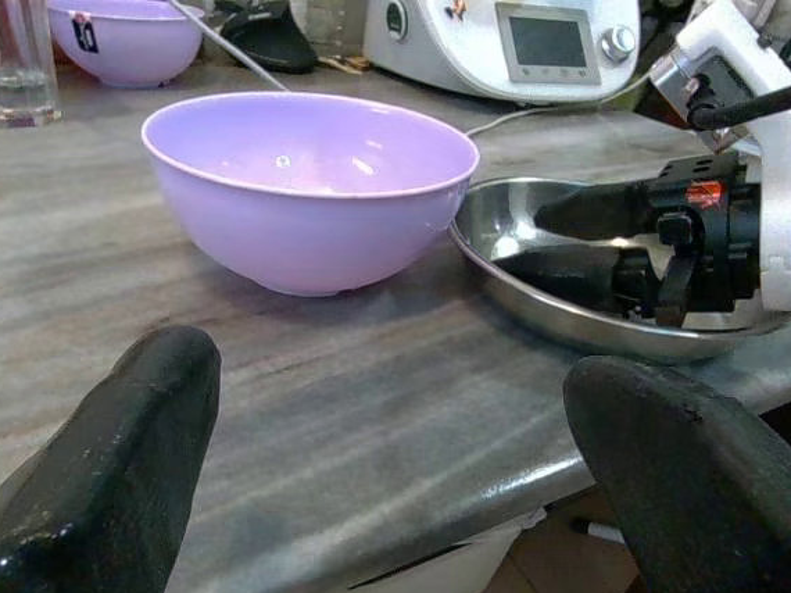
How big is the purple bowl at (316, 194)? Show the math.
Real size ≈ 11.5 cm
Endpoints: (164, 194), (462, 194)
Apparent size = 462 - 164 = 298 px
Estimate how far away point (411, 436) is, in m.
0.189
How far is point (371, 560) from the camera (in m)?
0.156
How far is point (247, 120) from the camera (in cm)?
28.3
